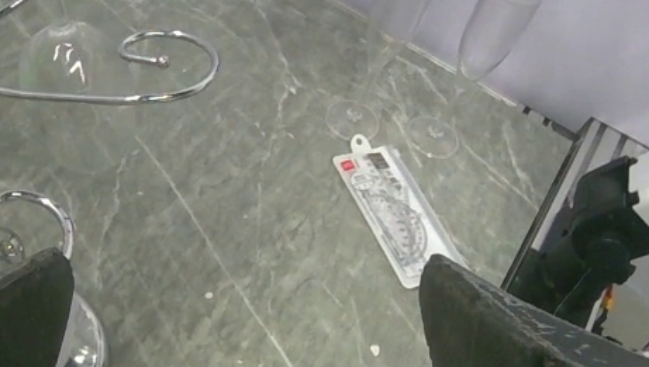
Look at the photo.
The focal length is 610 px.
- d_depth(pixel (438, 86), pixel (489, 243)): 15.0 cm.
